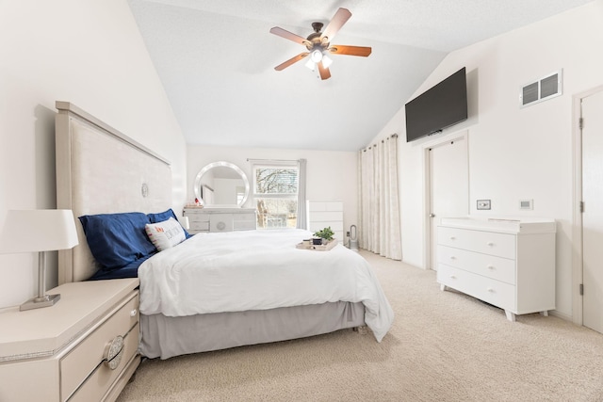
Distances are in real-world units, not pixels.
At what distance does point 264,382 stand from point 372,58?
3.69 meters

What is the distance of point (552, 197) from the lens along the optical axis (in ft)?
7.39

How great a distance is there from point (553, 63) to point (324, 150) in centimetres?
394

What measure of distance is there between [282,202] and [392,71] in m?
3.38

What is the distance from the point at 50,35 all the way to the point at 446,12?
3055 mm

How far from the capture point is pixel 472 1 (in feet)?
6.93

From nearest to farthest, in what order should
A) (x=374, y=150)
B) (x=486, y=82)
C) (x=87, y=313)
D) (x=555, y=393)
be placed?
(x=87, y=313) → (x=555, y=393) → (x=486, y=82) → (x=374, y=150)

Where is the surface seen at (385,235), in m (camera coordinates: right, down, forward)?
(1.65, 0.68, 4.75)

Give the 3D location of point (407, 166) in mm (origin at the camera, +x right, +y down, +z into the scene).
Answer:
(1850, -608, 4242)

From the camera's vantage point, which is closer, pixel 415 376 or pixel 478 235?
pixel 415 376

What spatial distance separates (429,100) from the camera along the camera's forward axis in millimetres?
3486

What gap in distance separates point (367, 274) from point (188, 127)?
4.11 meters

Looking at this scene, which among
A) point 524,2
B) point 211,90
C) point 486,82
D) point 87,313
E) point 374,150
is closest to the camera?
point 87,313

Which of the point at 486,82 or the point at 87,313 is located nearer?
the point at 87,313

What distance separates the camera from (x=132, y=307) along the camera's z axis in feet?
4.64

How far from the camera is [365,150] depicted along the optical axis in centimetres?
557

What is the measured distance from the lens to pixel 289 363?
160cm

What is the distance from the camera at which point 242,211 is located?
468 centimetres

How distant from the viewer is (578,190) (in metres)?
2.08

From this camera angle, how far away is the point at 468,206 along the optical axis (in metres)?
3.12

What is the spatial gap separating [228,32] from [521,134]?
11.0 ft

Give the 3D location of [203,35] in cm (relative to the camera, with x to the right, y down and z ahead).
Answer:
(-112, -191, 280)

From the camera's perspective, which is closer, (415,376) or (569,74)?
(415,376)
